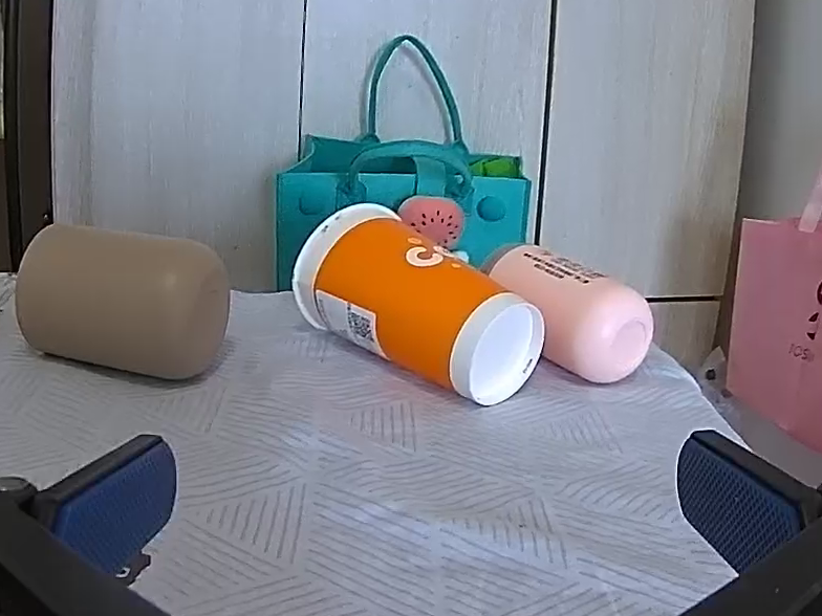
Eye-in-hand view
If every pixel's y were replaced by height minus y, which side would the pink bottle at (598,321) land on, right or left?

Right.

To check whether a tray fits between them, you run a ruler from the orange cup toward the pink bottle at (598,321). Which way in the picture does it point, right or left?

Right.

